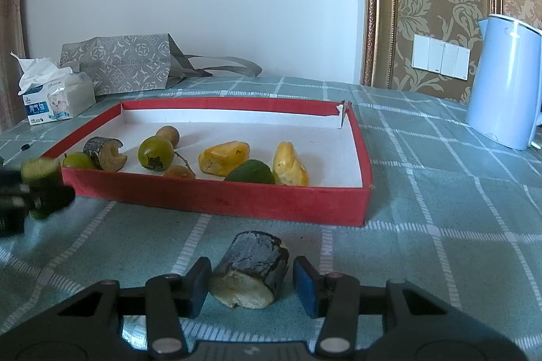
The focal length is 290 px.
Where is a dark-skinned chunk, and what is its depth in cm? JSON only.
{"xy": [250, 274], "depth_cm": 12.0}
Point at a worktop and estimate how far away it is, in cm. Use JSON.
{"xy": [451, 219], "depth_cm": 20.6}
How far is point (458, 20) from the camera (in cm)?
49.3
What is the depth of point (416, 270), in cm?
16.5
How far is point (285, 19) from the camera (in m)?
0.69
